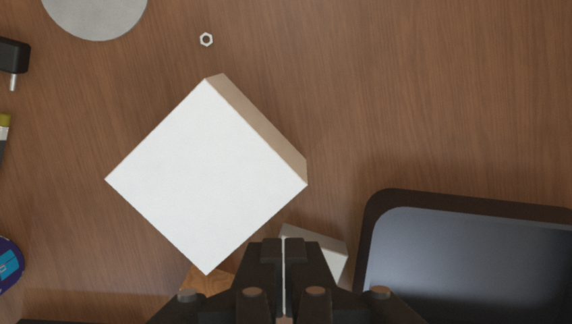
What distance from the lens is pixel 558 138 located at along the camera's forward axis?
1.265ft

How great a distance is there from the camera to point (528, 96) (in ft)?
1.24

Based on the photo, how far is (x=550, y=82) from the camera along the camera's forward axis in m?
0.38

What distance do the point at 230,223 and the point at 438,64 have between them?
208mm

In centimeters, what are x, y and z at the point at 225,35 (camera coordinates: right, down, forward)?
(-4.9, -10.2, 37.4)

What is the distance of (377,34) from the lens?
1.215ft

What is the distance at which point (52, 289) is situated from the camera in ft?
1.42

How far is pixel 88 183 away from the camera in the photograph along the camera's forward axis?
1.335 feet

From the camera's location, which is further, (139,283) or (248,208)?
(139,283)

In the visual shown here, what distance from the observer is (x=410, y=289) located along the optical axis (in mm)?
418

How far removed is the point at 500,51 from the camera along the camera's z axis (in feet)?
1.22

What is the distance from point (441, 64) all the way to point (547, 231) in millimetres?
174

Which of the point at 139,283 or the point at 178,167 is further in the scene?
the point at 139,283

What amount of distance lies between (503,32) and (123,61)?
0.31 metres

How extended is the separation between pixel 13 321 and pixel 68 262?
87mm

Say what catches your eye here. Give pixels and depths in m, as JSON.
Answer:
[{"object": "nut", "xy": [202, 39], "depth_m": 0.371}, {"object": "charger", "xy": [14, 59], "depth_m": 0.364}, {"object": "box", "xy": [211, 173], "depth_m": 0.321}, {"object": "tray", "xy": [468, 257], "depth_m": 0.410}]

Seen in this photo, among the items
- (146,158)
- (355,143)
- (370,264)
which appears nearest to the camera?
(146,158)

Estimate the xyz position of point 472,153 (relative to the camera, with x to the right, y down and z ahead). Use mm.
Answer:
(157, -7, 391)
